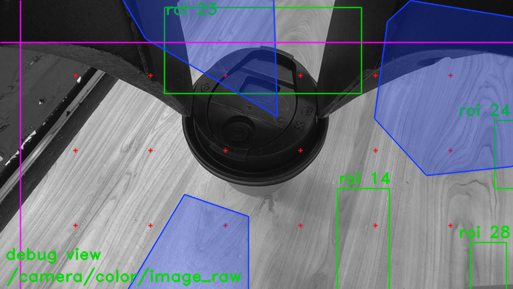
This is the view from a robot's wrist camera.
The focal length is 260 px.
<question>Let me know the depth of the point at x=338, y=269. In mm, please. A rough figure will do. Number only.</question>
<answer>202</answer>
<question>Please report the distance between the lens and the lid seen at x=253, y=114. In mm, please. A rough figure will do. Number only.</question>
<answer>144</answer>
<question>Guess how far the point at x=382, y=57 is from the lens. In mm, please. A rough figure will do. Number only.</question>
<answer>71</answer>
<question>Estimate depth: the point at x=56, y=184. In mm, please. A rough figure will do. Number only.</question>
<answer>239</answer>
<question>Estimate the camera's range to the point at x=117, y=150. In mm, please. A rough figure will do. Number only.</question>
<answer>252</answer>
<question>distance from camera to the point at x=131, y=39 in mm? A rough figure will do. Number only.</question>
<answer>74</answer>
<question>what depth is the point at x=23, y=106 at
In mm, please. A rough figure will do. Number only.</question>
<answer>273</answer>
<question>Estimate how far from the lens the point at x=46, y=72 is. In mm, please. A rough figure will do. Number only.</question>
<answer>290</answer>
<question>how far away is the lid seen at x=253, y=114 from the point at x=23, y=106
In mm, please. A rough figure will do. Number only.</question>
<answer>276</answer>
